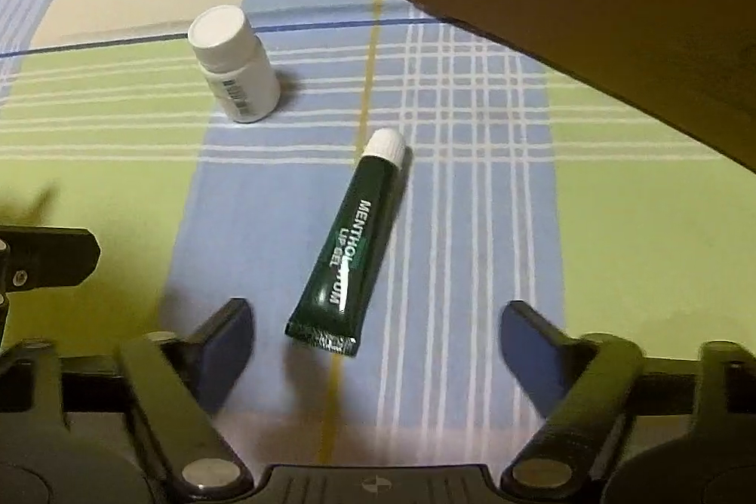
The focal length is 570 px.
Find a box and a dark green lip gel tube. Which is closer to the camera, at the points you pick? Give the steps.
Box: at (744, 13), depth ≈ 13.9 cm
Dark green lip gel tube: at (329, 315), depth ≈ 18.2 cm
Depths: 13.9 < 18.2
Answer: box
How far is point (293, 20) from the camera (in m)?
0.262
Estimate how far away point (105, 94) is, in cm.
26.0
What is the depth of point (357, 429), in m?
0.168
